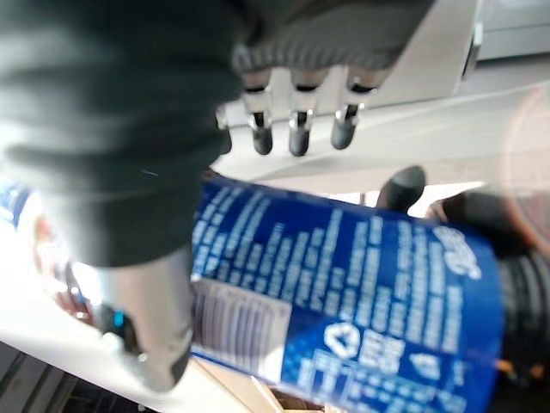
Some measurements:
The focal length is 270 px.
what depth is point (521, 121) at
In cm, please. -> 26.2
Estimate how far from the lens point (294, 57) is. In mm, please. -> 76
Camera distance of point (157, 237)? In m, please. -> 0.063
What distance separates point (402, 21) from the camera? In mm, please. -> 69
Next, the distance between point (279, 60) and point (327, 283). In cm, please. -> 6.8
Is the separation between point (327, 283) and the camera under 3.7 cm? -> no
